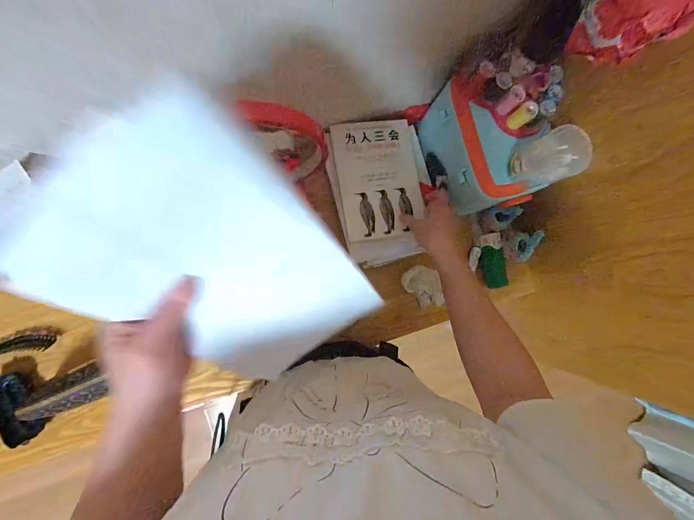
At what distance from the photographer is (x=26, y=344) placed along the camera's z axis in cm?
50.3

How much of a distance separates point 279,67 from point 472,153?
33.4cm

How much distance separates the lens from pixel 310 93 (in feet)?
1.688

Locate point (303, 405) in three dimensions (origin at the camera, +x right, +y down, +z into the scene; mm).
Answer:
(-43, 147, 306)

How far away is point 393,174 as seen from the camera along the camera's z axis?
0.548 metres

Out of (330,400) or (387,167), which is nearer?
(330,400)

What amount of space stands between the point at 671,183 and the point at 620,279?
0.152 metres

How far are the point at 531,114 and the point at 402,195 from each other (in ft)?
0.714

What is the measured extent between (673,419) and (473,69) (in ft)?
1.858

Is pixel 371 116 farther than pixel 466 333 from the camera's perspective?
Yes

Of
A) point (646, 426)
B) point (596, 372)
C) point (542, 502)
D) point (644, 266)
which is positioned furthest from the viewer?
point (596, 372)

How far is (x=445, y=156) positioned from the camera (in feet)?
1.705

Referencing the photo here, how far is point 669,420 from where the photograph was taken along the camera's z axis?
0.429m

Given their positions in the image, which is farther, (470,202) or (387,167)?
(387,167)

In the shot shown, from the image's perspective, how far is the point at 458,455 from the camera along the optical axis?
0.775 feet

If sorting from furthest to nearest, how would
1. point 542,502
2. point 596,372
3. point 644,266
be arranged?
point 596,372 > point 644,266 > point 542,502

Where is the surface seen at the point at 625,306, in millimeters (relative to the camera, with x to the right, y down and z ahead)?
(415, 69, 453)

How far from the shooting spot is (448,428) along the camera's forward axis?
0.865 ft

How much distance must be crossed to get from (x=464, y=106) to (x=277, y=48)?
0.986 feet

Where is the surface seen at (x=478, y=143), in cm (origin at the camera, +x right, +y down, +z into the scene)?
(19.8, -17.6, 45.9)

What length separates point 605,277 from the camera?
0.475 metres

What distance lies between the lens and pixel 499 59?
1.374 feet

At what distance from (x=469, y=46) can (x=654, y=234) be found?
0.347 m
